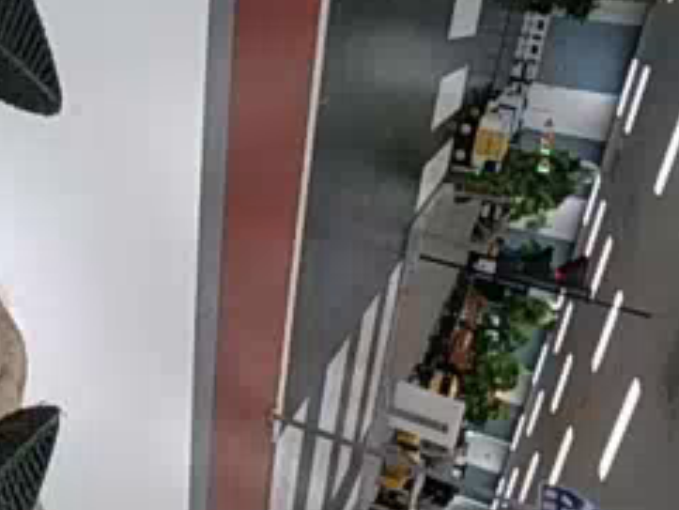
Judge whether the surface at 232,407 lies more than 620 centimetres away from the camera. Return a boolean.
False
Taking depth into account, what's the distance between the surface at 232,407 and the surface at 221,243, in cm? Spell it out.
Ninety-eight centimetres
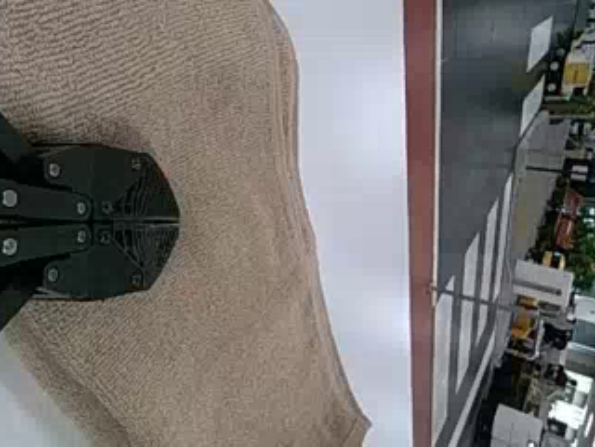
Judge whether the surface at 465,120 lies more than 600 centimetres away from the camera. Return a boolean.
False
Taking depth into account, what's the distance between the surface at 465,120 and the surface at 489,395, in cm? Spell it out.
Six hundred seventy-four centimetres
